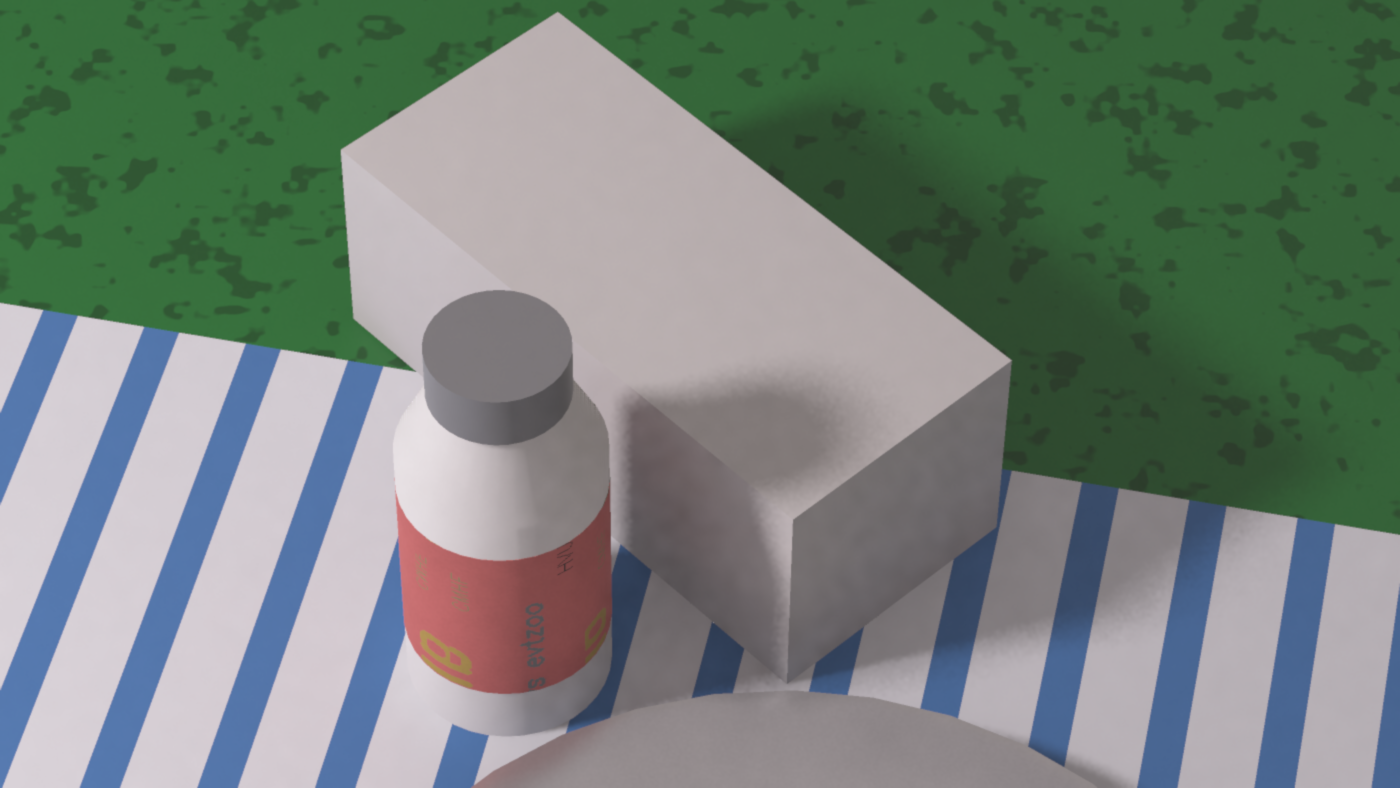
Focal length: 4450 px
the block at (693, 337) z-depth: 947 mm
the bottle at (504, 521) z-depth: 893 mm
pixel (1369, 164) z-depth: 1060 mm
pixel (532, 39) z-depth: 1006 mm
